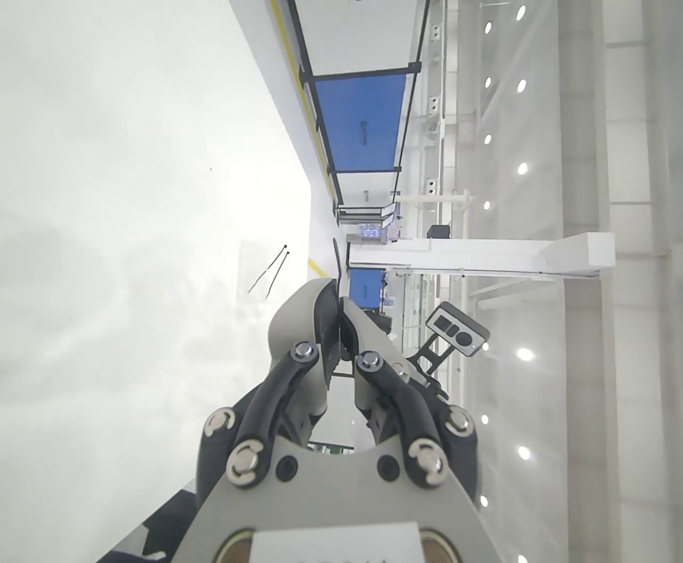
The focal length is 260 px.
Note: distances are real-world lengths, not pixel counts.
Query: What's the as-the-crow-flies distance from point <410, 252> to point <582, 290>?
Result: 2.21m
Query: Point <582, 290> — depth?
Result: 2.91m
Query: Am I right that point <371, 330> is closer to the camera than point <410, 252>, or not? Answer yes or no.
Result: Yes
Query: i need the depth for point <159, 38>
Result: 0.20m
